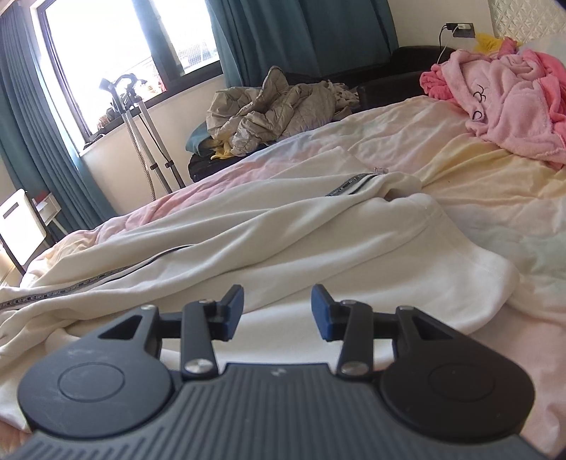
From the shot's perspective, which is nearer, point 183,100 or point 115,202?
point 183,100

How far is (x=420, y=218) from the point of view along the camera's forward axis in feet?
0.85

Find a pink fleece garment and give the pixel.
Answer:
(509, 103)

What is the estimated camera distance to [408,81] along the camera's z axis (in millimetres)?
905

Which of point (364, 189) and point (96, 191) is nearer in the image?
point (364, 189)

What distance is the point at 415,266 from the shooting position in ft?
0.80

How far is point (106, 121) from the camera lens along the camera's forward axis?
158.8 cm

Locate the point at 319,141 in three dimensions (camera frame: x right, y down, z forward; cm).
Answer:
(9.6, -19.6, 56.6)

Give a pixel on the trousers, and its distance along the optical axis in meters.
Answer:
(283, 233), 0.320 meters

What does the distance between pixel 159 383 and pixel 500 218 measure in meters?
0.39

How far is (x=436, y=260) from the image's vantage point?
23.6 centimetres

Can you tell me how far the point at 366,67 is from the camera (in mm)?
1477

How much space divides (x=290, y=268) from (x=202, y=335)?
0.21m

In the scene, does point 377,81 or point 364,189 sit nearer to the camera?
point 364,189

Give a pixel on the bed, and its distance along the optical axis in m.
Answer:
(460, 170), 0.352 m

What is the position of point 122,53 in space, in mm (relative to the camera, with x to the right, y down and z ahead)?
(-1092, -1241, 1323)

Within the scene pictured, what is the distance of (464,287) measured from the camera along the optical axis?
19.8cm

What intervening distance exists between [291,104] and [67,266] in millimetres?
1068

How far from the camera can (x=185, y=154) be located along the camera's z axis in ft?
5.24

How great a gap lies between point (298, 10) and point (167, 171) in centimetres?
129.9
